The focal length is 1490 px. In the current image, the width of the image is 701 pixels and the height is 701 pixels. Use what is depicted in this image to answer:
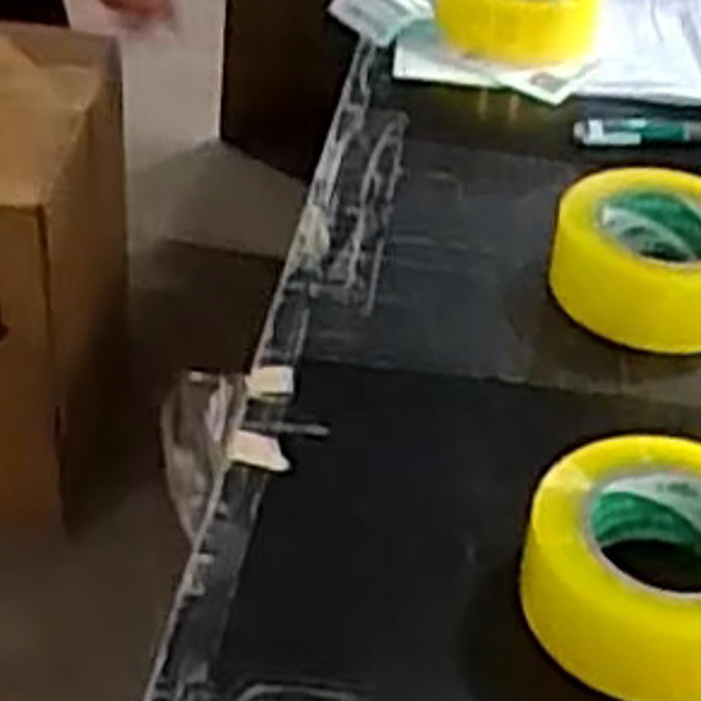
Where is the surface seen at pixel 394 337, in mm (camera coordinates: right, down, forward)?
(25, -8, 840)

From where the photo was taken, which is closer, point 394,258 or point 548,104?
point 394,258

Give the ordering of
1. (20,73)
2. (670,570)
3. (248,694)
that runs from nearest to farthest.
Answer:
(248,694), (670,570), (20,73)

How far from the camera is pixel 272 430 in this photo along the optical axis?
0.762 meters

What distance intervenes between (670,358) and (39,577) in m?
1.175

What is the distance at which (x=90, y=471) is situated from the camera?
1896mm

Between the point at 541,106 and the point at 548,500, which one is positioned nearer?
the point at 548,500

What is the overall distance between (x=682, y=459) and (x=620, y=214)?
24.0 centimetres

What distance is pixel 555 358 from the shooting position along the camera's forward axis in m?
0.812

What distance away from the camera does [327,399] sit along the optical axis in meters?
0.790

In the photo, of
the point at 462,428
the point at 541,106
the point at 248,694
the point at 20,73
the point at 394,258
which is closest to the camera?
the point at 248,694

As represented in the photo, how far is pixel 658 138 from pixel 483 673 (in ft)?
1.545

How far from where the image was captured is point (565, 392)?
787 millimetres

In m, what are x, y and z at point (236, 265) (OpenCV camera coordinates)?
(-0.171, -0.129, 2.266)

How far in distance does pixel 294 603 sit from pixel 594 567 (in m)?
0.136

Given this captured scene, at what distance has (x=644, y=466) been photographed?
0.680m

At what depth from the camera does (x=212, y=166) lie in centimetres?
236.3

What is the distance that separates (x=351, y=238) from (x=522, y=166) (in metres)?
0.145

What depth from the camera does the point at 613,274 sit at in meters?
0.828

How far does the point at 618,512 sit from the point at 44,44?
4.179 ft

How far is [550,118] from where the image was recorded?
1.036 m

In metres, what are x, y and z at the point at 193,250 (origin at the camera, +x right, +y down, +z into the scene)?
(-0.241, -0.154, 2.318)

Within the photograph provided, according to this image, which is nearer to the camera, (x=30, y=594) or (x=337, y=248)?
(x=337, y=248)
